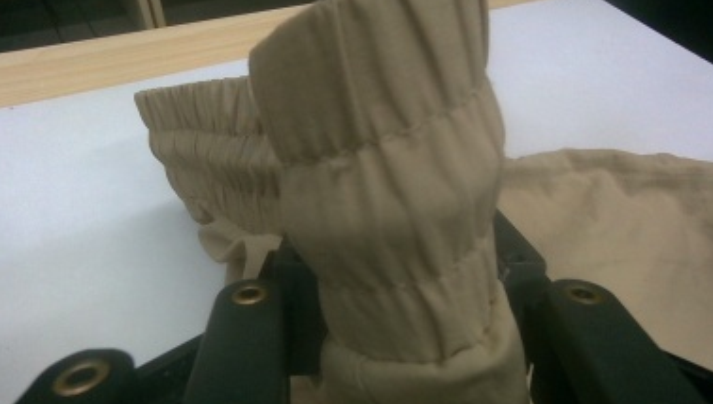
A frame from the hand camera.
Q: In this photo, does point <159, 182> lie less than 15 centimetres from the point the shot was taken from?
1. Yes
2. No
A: 2
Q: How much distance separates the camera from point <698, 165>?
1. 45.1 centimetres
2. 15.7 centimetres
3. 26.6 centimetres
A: 3
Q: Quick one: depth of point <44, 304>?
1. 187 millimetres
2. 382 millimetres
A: 1
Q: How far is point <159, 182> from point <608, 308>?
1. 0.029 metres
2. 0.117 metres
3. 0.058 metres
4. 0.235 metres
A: 4
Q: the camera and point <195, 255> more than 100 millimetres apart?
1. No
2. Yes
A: 2
